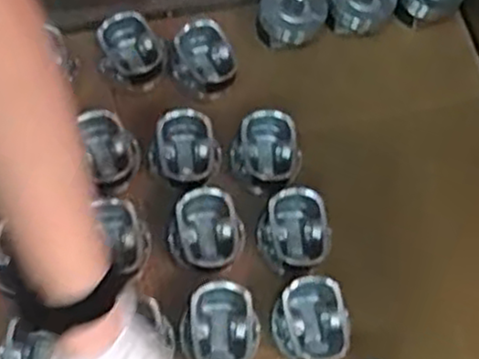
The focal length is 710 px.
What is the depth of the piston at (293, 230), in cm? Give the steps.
Opposite edges: (293, 185), (293, 274)
True span ≈ 9.1 cm
Span in the image = 274 − 185 = 89 px
Distance from the camera = focal length × true span ÷ span in the image = 710 × 9.1 ÷ 89 = 72.6 cm
